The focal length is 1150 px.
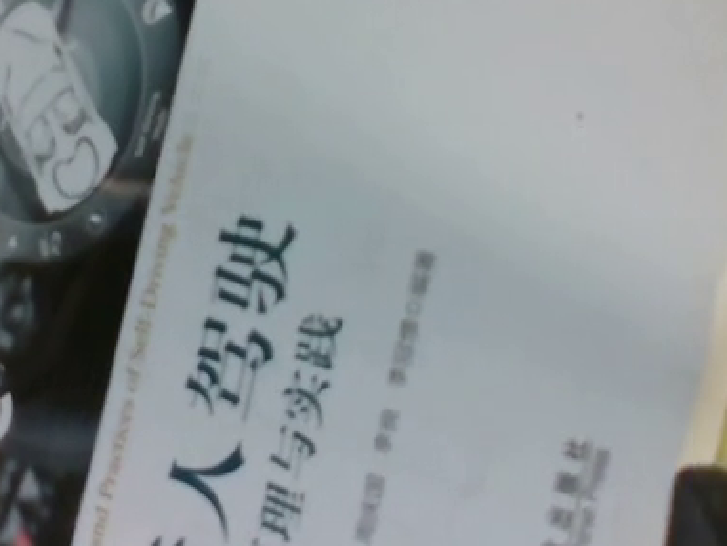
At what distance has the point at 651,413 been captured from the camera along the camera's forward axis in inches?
6.18

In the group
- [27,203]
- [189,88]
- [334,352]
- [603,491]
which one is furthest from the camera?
[27,203]

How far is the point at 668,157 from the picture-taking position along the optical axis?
15.9cm

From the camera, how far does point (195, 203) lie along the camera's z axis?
201mm

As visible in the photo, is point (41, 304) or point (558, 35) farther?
point (41, 304)

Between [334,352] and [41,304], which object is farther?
[41,304]

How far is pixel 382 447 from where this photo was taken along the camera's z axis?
177mm

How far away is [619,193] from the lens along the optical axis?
161mm

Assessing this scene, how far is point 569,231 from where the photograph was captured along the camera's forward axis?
16.4 centimetres

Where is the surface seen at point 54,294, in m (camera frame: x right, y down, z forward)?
(-0.059, 0.004, 0.219)

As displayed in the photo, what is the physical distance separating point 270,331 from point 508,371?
42mm

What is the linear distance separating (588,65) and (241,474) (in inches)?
3.33

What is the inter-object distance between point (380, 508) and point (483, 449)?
20 millimetres

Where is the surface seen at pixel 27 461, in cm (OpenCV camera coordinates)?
(-6.4, 3.6, 21.7)

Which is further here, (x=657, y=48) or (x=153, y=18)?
(x=153, y=18)

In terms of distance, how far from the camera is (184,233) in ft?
0.660

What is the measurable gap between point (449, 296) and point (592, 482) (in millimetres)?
33

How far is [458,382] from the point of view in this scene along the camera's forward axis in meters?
0.171

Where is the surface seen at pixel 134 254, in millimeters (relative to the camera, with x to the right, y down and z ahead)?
(-42, -3, 208)

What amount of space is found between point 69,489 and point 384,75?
0.313 feet

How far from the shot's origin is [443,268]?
17.4 centimetres

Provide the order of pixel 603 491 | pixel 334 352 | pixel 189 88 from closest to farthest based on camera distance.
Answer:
pixel 603 491
pixel 334 352
pixel 189 88
